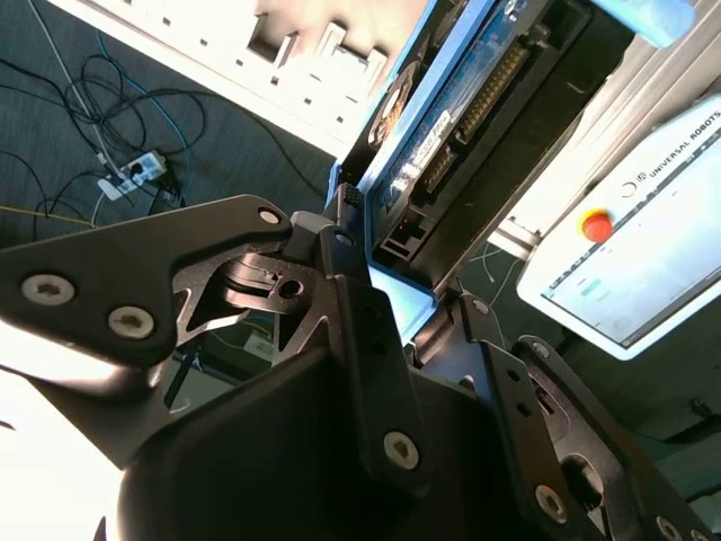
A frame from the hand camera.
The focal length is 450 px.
(1) What's the distance to the spot at pixel [478, 362] from the camera position, in cm?
Solution: 10.4 cm.
(2) How far away from the viewer does the spot at pixel [480, 207] sit, in cm?
Solution: 12.4 cm.
(3) closer one? the spot at pixel [606, 523] / the spot at pixel [356, 422]
Solution: The spot at pixel [356, 422].
(4) How far from the camera would you say the spot at pixel [268, 180] is, in cm?
Solution: 138.7 cm.
(5) 20 cm: is the spot at pixel [443, 460] farther than that from the camera? Return a boolean.
Solution: False
